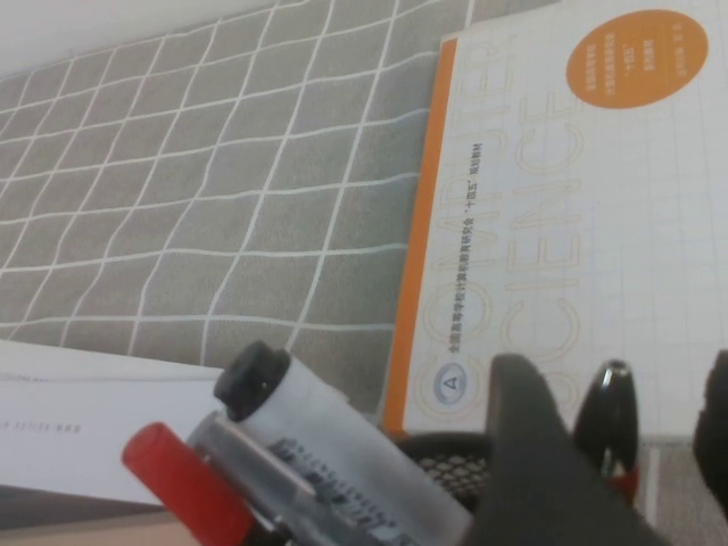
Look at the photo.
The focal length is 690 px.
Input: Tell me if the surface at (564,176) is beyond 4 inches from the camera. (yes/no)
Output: yes
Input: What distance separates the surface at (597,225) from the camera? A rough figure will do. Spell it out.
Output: ten inches
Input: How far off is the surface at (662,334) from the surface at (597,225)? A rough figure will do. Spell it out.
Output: two inches
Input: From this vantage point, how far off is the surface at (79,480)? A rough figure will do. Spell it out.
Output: ten inches
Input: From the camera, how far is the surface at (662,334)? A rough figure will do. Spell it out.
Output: eight inches
